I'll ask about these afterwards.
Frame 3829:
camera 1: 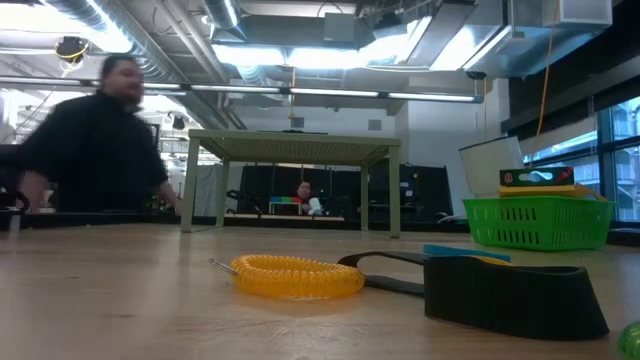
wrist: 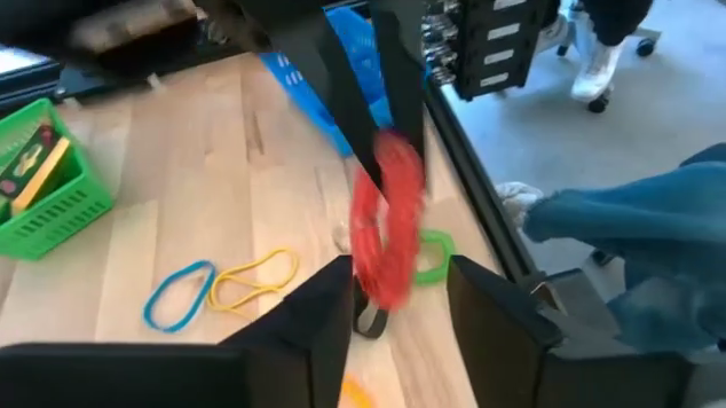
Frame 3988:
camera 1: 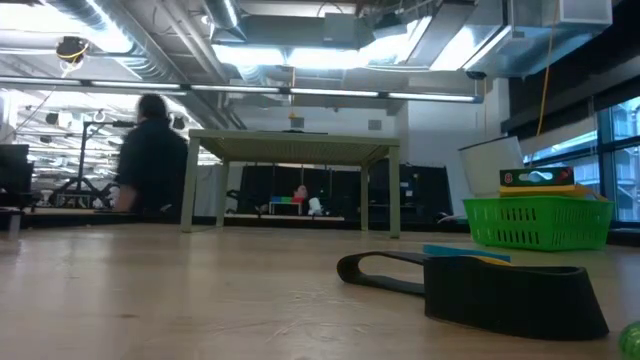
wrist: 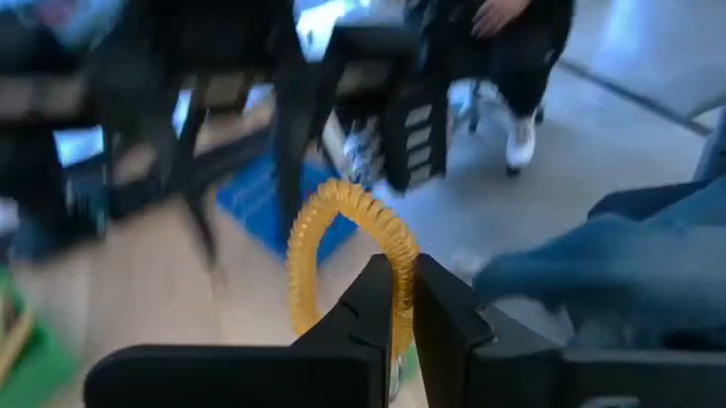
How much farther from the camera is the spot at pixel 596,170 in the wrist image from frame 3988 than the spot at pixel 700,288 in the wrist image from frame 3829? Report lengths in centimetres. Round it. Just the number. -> 108
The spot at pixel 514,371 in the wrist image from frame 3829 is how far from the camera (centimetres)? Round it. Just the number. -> 7
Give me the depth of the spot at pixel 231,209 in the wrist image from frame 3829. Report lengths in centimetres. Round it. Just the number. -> 36
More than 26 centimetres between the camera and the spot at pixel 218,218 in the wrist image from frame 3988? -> Yes.
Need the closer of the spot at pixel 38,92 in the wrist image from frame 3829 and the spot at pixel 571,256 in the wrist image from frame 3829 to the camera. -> spot at pixel 38,92 in the wrist image from frame 3829
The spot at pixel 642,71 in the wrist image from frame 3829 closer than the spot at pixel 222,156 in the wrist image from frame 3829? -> No.
